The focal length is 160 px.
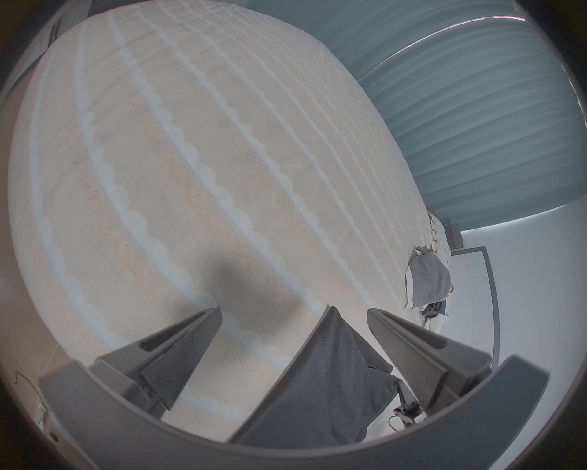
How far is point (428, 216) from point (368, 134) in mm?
1029

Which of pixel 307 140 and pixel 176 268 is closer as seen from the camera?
pixel 176 268

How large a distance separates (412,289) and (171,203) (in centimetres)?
57.3

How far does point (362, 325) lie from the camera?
24.0cm

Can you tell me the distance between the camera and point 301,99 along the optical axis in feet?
0.842

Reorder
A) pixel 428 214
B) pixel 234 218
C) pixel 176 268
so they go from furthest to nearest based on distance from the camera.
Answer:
pixel 428 214 > pixel 234 218 > pixel 176 268

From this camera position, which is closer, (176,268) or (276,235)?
(176,268)

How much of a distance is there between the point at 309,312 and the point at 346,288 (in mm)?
80

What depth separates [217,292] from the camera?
12.6 centimetres

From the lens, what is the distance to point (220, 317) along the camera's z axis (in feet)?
0.296

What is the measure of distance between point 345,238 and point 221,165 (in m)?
0.202

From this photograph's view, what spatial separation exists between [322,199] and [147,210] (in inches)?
8.25

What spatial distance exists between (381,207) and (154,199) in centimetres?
43.5

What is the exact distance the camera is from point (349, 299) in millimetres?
229

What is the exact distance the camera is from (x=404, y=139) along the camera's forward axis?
1055 millimetres

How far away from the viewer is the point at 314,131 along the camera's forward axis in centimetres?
25.6

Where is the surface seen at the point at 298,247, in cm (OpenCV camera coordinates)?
(0.6, 1.5, 18.7)

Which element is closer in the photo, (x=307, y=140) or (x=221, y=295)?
(x=221, y=295)

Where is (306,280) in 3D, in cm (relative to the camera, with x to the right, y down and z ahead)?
(1.6, 5.4, 18.7)

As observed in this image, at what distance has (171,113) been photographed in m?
0.117

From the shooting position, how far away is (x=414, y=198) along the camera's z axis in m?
0.742

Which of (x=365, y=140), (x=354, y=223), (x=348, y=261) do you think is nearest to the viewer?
(x=348, y=261)

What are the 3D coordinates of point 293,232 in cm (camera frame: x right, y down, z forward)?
(0.1, -0.3, 18.7)
